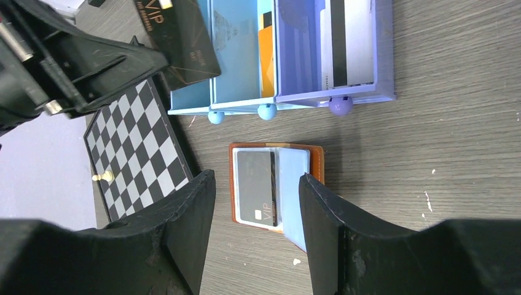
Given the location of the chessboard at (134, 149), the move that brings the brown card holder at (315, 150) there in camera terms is 0.27 m to the left, 0.00 m up and 0.24 m forward.
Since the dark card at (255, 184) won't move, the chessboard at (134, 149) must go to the right in the image to meet it.
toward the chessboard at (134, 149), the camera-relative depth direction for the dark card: farther
